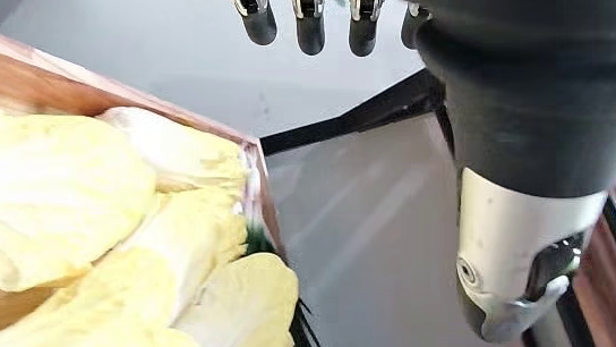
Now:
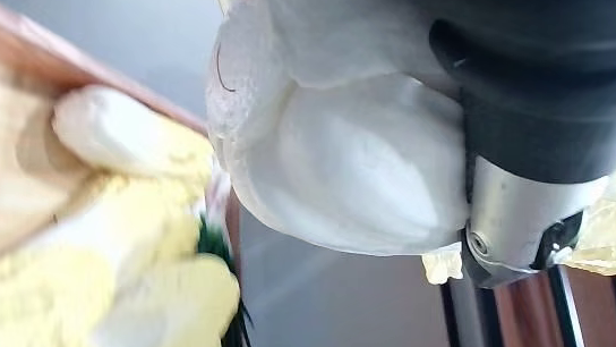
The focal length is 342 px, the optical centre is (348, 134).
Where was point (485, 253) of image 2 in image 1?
on the gripper
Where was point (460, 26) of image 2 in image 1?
on the gripper
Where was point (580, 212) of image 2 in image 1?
on the gripper
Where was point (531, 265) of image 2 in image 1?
on the gripper
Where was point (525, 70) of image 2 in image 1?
on the gripper
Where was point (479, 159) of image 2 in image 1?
on the gripper
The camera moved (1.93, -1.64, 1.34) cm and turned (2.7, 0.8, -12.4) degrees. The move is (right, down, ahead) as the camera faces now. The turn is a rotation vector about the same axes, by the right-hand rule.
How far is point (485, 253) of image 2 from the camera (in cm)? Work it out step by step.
Match in image 1: it moves with the camera, so can't triangulate
Estimated depth ~ 8.9 cm
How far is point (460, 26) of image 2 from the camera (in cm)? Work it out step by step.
Match in image 1: it moves with the camera, so can't triangulate
Estimated depth ~ 6.1 cm
